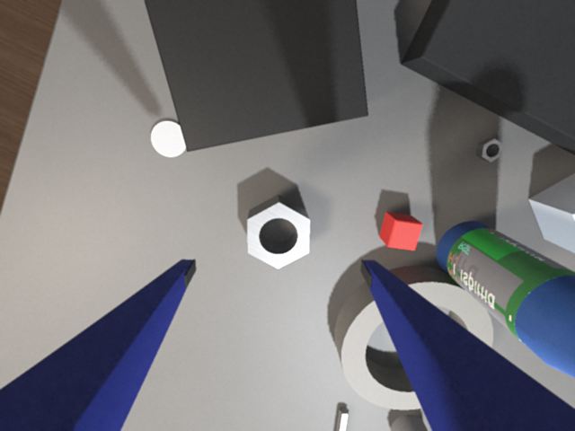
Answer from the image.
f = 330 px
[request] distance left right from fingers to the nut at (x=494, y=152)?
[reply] 5.5 inches to the right
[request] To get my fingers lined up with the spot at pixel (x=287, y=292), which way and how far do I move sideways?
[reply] 0.2 inches to the right
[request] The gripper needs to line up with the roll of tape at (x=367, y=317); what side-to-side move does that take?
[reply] 2.4 inches to the right
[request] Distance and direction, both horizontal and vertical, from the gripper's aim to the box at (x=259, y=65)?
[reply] 0.3 inches to the left / 3.5 inches up
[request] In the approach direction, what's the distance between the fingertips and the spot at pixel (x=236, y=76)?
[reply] About 1.0 inches
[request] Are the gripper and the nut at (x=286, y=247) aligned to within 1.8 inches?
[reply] Yep
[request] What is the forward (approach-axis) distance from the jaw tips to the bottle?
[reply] About 0.2 inches
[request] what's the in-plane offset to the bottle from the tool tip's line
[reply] 4.7 inches to the right / 0.7 inches down
